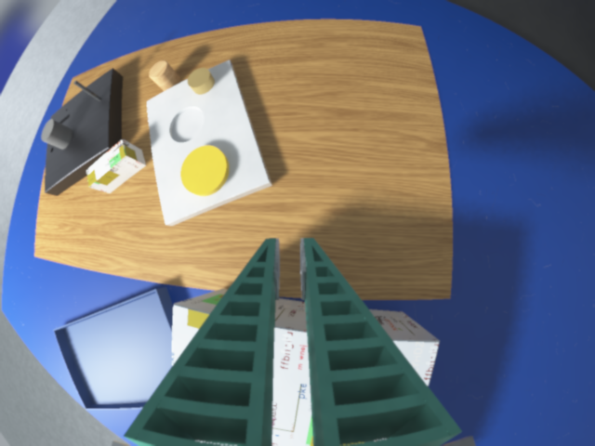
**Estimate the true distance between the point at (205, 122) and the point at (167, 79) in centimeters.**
Roughly 9 centimeters

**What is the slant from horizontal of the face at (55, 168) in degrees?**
Roughly 0°

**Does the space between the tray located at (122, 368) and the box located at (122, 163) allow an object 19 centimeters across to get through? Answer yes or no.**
No

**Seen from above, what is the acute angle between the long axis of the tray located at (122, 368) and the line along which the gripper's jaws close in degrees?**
Roughly 22°

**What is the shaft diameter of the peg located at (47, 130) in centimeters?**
Roughly 3 centimeters

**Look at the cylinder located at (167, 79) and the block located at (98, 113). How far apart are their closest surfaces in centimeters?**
Roughly 7 centimeters

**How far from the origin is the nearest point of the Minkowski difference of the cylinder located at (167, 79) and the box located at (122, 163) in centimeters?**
Roughly 8 centimeters

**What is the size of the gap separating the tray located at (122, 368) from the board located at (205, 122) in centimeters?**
Roughly 7 centimeters

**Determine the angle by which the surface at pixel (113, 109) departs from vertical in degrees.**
Roughly 2°

